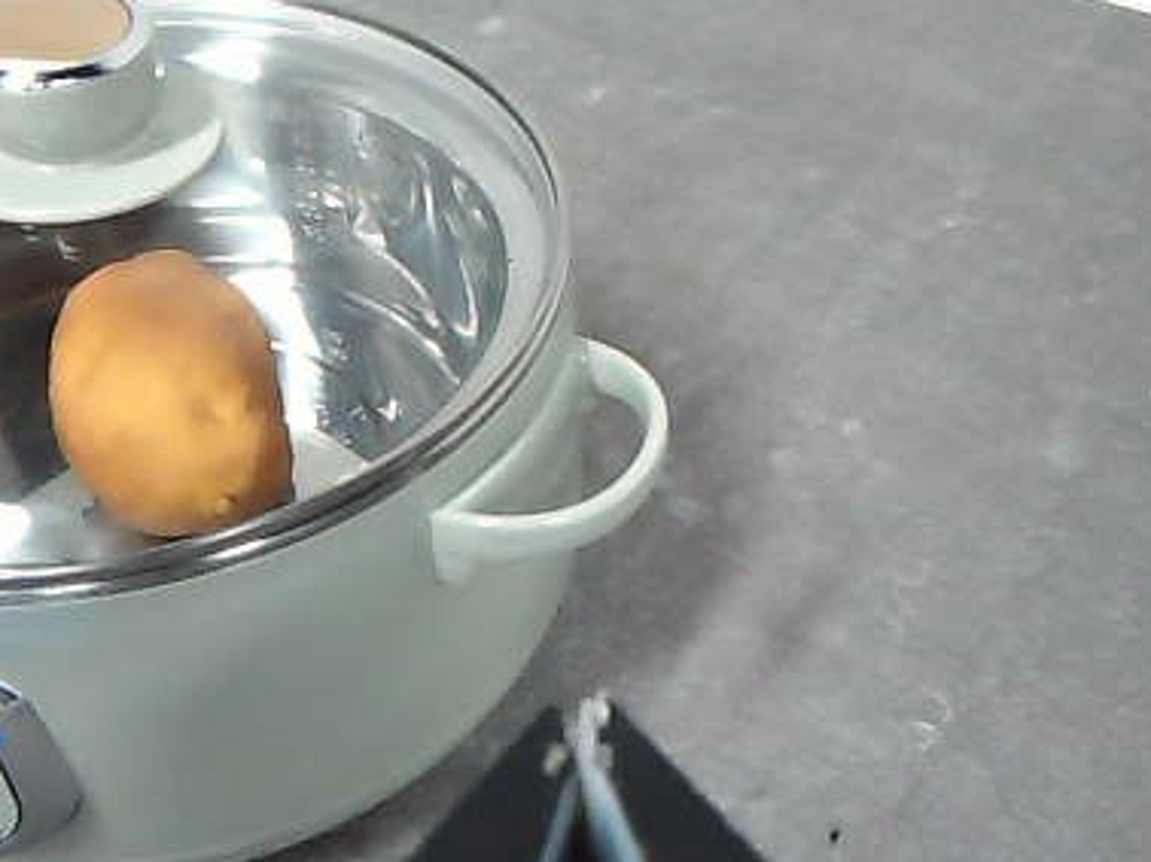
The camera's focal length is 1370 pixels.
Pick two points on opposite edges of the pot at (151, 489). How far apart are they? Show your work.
Real size ≈ 18.1 cm
Endpoints: (27, 151), (282, 846)
Size in the image = √((282 − 27)² + (846 − 151)²) = 740 px
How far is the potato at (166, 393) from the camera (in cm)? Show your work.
Real size ≈ 6.0 cm
Endpoints: (52, 416), (276, 372)
Size in the image = √((276 − 52)² + (416 − 372)²) = 228 px
Distance from the camera = focal length × real size ÷ size in the image = 1370 × 6.0 ÷ 228 = 36.1 cm
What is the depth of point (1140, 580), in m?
0.455
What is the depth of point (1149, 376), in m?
0.524
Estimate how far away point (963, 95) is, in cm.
66.1
